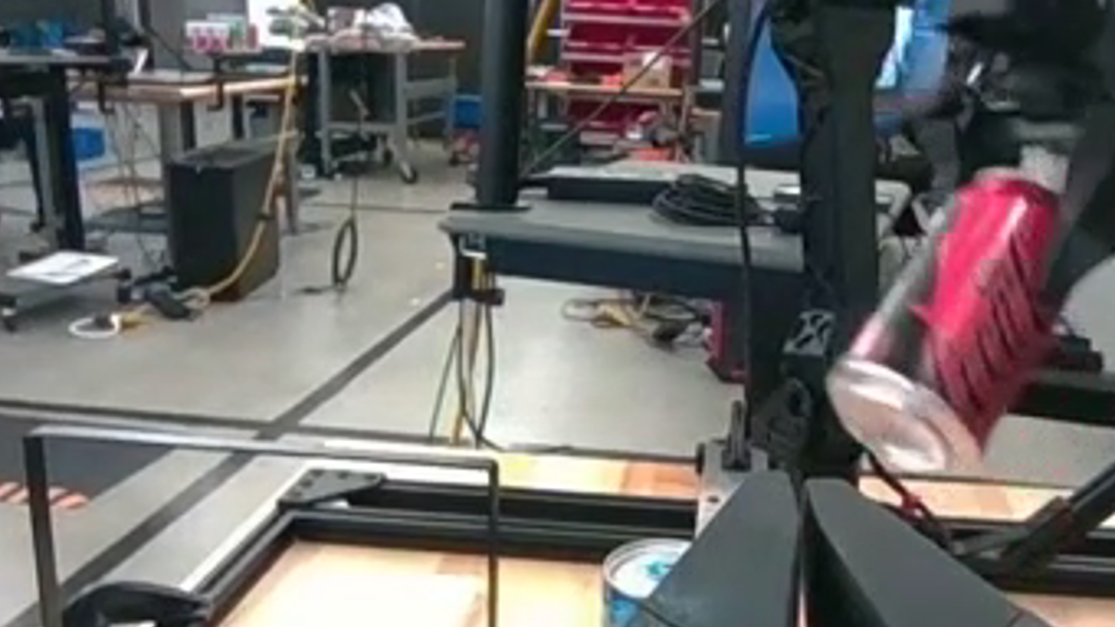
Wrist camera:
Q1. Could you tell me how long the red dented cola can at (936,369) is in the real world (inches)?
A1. around 5.0 inches

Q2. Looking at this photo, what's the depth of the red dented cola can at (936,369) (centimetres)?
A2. around 42.9 centimetres

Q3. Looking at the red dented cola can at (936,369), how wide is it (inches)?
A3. around 2.6 inches

